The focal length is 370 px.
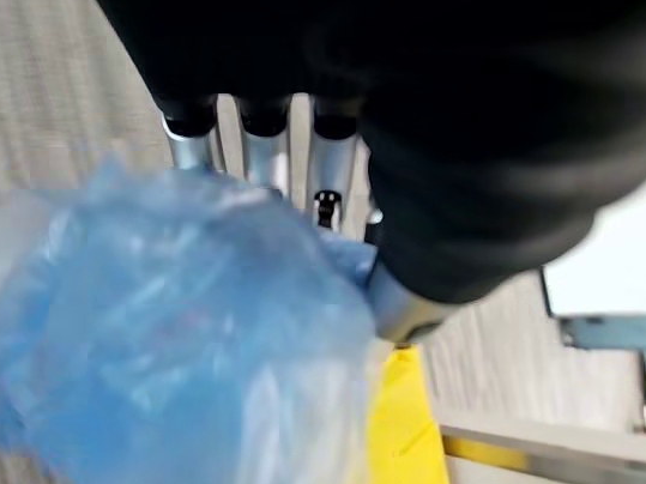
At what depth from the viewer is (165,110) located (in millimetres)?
121

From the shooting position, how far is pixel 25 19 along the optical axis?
1.844ft

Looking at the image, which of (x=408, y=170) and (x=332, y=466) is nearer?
(x=408, y=170)

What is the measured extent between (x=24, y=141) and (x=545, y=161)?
671mm

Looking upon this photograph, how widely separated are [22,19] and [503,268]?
0.75 meters

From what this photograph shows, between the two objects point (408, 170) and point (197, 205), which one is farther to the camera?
point (197, 205)

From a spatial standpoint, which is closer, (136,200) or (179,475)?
(179,475)

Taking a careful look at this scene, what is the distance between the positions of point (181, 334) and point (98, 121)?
2.071ft

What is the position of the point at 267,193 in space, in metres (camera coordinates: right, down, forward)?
(-0.019, -0.016, 0.127)

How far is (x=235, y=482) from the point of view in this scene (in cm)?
8.8

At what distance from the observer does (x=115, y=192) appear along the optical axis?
0.408 ft

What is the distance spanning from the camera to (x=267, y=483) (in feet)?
0.29

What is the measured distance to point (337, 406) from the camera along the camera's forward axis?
0.10 meters

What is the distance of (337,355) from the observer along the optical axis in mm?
104

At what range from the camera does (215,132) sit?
0.460 feet

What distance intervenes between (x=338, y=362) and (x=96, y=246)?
83 millimetres

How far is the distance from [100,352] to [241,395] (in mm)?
46

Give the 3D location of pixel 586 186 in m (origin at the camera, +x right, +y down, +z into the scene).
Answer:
(0.042, -0.009, 0.060)

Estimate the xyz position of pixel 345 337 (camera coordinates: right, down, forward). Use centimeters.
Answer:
(0.6, 2.7, 10.5)

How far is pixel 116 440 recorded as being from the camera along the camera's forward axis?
94 mm

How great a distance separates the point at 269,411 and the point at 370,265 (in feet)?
0.16
